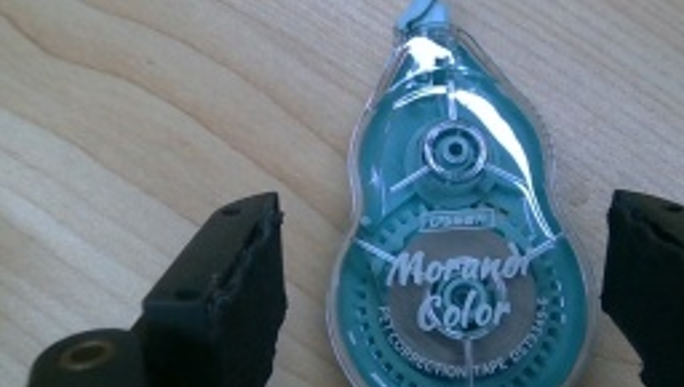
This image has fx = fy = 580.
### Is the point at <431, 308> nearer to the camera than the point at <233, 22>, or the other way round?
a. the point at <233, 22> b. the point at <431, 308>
b.

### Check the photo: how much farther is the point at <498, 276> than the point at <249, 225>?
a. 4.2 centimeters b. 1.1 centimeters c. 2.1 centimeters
c.

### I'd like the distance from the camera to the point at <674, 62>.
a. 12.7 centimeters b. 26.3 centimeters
a.

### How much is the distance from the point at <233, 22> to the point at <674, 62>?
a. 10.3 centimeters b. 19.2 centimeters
a.

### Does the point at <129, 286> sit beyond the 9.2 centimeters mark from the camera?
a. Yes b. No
a.

